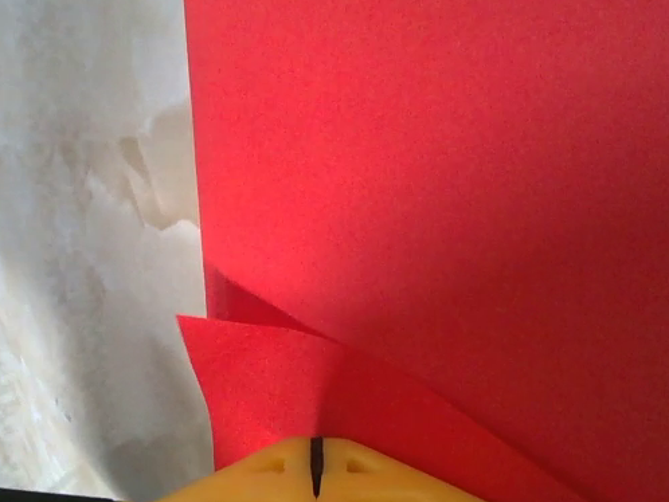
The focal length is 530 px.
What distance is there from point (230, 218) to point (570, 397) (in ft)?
0.212

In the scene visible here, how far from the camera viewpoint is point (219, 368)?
109 millimetres

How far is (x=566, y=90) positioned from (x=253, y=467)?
0.213 ft

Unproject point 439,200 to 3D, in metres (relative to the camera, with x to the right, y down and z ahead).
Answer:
(0.014, -0.007, 0.070)

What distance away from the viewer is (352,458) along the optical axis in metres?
0.081

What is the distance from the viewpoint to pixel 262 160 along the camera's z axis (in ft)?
0.298

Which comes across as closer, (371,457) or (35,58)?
(371,457)

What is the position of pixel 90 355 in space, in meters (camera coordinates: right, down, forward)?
(-0.077, 0.033, 0.163)

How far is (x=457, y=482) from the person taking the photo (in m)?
0.075

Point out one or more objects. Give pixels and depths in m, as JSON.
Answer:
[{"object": "paper", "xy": [464, 168], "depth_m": 0.067}]

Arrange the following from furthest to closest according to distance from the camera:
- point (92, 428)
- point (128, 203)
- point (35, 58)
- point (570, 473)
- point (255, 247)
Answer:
point (92, 428) → point (35, 58) → point (128, 203) → point (255, 247) → point (570, 473)

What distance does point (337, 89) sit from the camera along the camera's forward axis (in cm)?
7.7

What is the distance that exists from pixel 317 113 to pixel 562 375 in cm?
5.0

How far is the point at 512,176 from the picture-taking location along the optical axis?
0.063 metres

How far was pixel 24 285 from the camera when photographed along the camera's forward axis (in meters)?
0.194

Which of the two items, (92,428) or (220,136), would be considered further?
(92,428)

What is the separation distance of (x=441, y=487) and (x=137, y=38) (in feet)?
0.339

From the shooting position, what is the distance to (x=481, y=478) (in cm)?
7.2
